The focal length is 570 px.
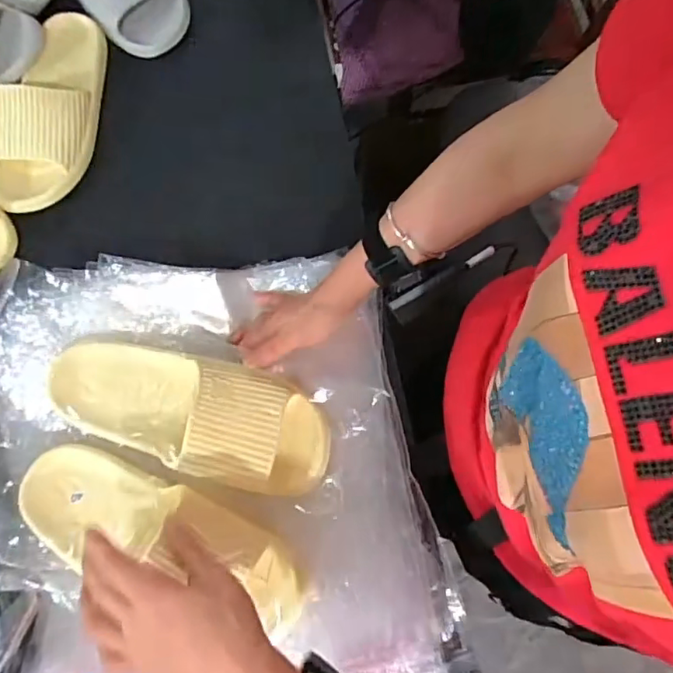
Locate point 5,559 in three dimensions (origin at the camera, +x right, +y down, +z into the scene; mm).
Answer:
(-259, 174, 455)

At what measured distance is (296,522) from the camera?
498 mm

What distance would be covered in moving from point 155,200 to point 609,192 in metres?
0.670

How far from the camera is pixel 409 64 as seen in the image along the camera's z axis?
1045 mm

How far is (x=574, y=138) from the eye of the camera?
1.128 ft

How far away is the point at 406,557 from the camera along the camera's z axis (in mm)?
495

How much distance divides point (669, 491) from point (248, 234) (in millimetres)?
716

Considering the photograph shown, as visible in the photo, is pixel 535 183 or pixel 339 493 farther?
pixel 339 493

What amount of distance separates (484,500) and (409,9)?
0.897 m

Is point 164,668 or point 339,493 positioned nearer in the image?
point 164,668

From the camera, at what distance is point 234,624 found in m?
0.341

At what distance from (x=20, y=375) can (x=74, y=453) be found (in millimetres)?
98

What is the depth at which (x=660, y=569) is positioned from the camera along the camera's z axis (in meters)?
0.197

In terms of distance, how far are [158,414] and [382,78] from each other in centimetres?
80.5

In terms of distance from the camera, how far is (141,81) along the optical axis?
72.3 cm

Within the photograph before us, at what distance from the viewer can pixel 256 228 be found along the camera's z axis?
2.772 ft

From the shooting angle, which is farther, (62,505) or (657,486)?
(62,505)

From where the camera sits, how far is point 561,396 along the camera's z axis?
0.236 m

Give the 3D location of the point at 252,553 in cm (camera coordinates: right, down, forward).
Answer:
(-6.9, 17.6, 47.1)

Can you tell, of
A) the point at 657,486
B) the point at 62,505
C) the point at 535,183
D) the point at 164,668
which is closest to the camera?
the point at 657,486

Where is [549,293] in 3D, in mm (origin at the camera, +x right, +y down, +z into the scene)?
(92, -19, 243)

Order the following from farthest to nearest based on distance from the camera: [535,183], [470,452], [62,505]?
1. [62,505]
2. [470,452]
3. [535,183]

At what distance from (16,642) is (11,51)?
0.640 meters
